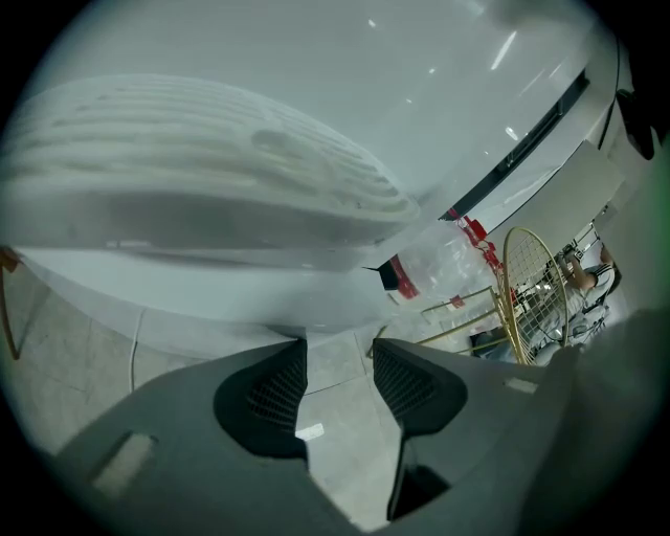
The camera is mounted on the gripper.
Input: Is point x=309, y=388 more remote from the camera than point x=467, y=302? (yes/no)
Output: no
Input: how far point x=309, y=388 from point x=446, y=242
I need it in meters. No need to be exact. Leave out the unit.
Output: 0.57
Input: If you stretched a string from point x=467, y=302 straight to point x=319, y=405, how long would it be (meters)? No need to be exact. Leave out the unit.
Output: 0.87
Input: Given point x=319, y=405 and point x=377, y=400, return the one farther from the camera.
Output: point x=377, y=400
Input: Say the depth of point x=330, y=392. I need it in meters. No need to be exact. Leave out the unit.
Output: 0.39
